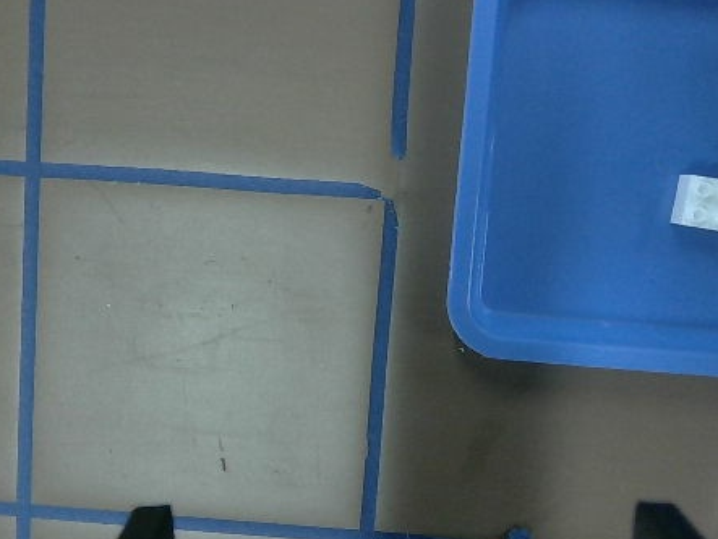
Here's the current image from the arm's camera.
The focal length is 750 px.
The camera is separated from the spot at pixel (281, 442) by 20.4 in.
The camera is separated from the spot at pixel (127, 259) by 19.8 in.
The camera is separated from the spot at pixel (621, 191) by 19.3 in.
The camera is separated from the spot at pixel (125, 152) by 19.4 in.
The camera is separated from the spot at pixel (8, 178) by 19.6 in.
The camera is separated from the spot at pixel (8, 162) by 19.5 in.
